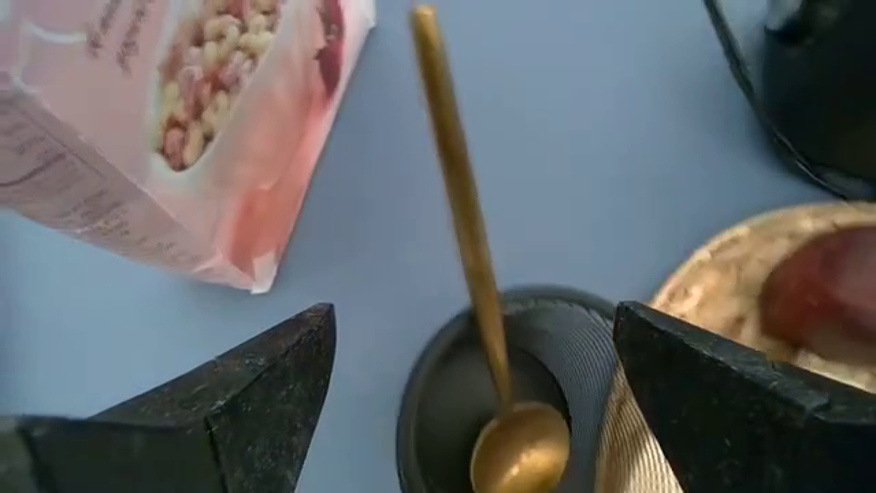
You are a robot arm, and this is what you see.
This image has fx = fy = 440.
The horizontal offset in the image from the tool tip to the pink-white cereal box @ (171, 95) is 0.09 m left.
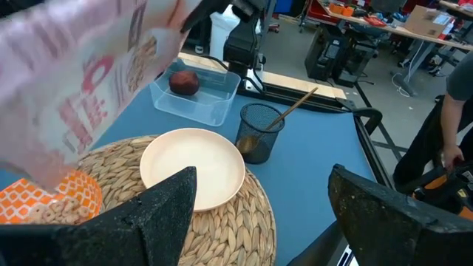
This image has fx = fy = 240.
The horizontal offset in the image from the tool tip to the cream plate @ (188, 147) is 0.11 m left.
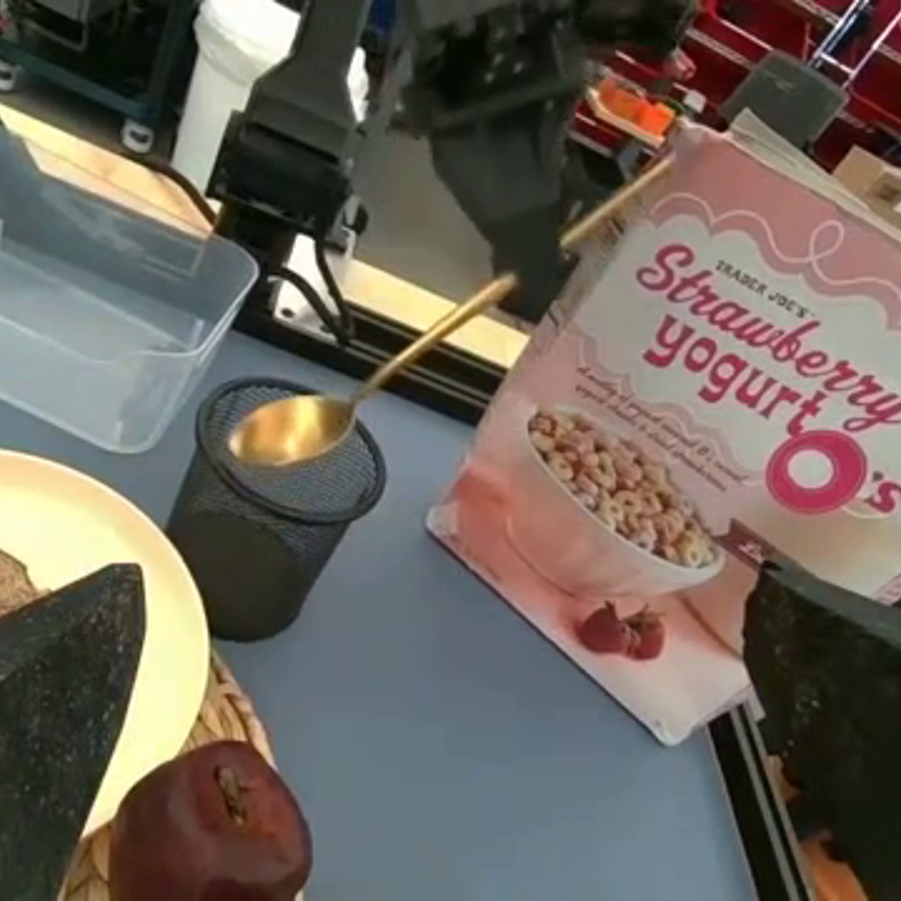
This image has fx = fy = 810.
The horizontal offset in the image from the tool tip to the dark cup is 0.05 m left.
